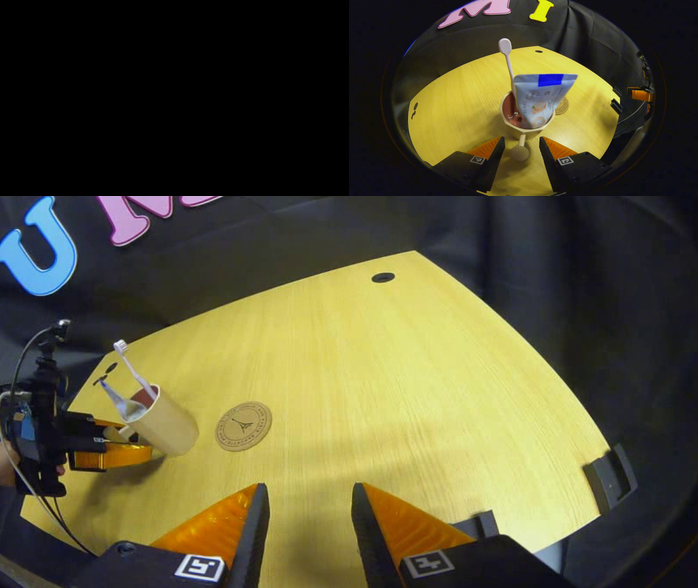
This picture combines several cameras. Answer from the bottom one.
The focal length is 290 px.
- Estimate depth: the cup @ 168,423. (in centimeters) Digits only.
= 32.9
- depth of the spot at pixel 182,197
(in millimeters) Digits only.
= 406
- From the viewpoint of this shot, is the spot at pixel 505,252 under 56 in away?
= Yes.
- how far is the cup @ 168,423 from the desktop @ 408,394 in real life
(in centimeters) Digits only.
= 32.9
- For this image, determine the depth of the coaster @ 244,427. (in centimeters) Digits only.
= 37.7
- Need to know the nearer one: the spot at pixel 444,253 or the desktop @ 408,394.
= desktop @ 408,394
